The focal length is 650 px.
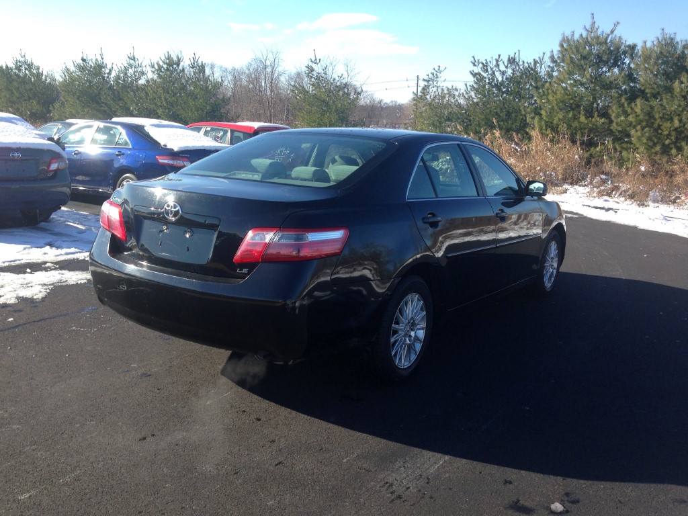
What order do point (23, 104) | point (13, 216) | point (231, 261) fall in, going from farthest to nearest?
point (23, 104), point (13, 216), point (231, 261)

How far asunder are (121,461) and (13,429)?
2.28 ft

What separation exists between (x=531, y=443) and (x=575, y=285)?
4.04 meters

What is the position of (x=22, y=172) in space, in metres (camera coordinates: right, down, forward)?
(-3.98, -1.06, 8.07)

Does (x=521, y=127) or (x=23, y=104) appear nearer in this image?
(x=521, y=127)

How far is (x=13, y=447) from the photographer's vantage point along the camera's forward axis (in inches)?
127

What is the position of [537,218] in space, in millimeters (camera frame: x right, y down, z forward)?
(1823, -370, 6137)

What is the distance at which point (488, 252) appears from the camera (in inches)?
202

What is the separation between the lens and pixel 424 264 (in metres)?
4.29

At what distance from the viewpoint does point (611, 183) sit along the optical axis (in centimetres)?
1742

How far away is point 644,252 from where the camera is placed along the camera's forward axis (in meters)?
9.36

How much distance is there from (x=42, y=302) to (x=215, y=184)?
2.51 metres

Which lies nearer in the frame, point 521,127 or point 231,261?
point 231,261

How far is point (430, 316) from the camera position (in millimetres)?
4434

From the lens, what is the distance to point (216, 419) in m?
3.64

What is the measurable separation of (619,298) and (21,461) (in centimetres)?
562

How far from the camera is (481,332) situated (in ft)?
17.8

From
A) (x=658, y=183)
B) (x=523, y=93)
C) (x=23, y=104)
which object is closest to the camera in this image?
(x=658, y=183)

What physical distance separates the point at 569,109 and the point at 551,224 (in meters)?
14.0

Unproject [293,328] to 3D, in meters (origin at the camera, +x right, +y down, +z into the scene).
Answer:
(-0.26, 0.38, 3.45)

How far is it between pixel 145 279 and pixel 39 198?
17.4 feet

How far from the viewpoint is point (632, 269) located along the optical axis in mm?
8164

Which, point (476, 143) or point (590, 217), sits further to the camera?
point (590, 217)
